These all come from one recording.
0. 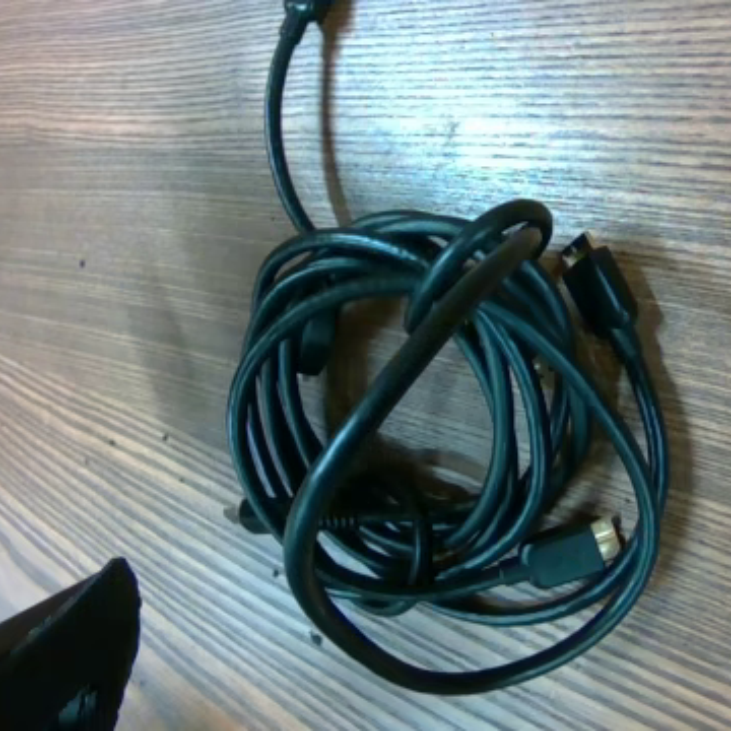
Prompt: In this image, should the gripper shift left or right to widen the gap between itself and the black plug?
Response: left

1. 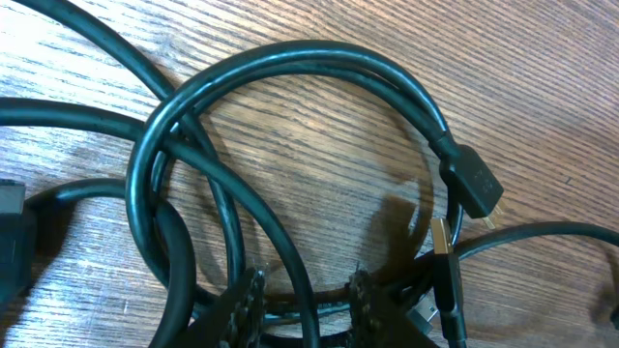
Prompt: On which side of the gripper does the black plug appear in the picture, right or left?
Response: left

